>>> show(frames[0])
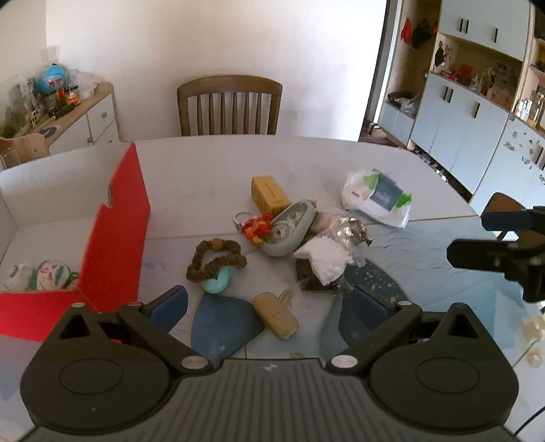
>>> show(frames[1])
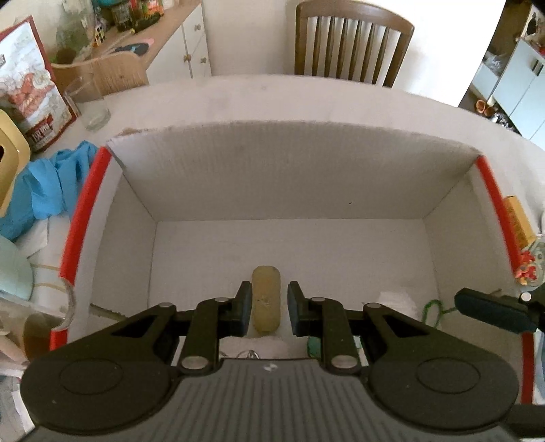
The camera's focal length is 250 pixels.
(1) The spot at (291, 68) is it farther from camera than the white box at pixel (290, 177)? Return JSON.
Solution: {"answer": true}
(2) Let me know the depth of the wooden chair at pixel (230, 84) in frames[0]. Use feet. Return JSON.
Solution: {"answer_ft": 3.1}
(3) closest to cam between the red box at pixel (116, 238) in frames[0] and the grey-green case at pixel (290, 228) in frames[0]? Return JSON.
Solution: {"answer": "red box"}
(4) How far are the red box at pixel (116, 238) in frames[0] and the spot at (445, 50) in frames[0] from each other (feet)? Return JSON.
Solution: {"answer_ft": 9.4}
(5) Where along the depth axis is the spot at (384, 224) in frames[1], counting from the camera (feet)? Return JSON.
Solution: {"answer_ft": 0.8}
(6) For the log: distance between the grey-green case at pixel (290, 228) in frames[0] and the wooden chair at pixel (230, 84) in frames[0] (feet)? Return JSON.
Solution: {"answer_ft": 3.0}
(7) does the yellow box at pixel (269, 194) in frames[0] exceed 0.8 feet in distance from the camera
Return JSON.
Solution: {"answer": true}
